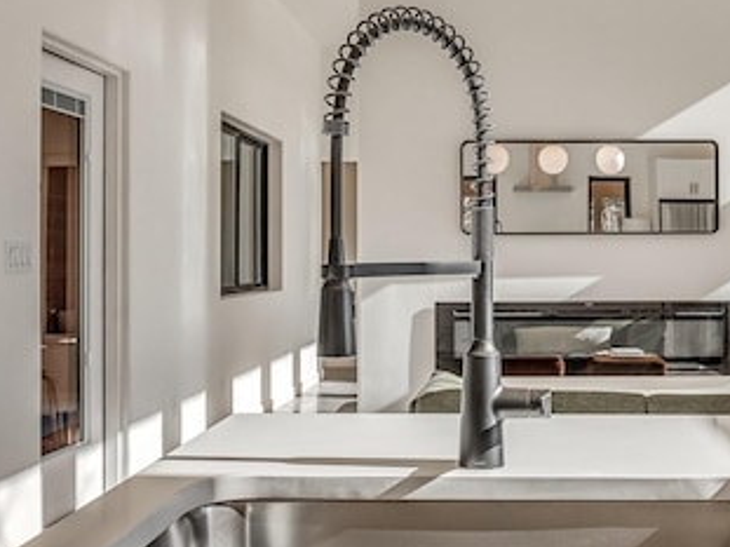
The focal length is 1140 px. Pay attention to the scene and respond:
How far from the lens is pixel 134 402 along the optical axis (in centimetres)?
539

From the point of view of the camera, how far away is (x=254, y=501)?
131 cm

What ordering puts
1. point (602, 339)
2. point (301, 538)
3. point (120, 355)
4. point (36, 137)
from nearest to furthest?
point (301, 538) → point (36, 137) → point (120, 355) → point (602, 339)

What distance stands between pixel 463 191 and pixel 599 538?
18.1 ft

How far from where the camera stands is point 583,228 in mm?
6733

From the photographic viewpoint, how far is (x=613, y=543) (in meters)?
1.28

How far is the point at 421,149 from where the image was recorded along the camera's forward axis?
22.3 ft

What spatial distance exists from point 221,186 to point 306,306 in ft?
8.66

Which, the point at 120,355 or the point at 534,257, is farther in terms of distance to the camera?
the point at 534,257

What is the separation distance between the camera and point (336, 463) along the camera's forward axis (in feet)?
4.49

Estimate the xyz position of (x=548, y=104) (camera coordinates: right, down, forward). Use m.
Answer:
(1.10, -1.01, 6.75)

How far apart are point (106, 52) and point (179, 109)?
104cm

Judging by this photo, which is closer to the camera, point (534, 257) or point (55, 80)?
point (55, 80)

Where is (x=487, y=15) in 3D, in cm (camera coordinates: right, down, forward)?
(73, -154, 676)

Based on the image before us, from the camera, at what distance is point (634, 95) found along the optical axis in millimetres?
6723

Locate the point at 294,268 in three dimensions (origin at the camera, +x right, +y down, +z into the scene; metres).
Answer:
(-0.55, -0.04, 9.18)

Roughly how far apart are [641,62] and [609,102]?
311 mm

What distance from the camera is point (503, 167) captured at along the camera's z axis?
6744 millimetres

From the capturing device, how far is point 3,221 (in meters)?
4.07

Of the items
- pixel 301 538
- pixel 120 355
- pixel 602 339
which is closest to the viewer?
pixel 301 538

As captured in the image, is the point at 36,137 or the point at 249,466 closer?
the point at 249,466

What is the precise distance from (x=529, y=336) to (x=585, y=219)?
2.58ft

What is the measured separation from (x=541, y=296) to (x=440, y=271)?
18.5ft
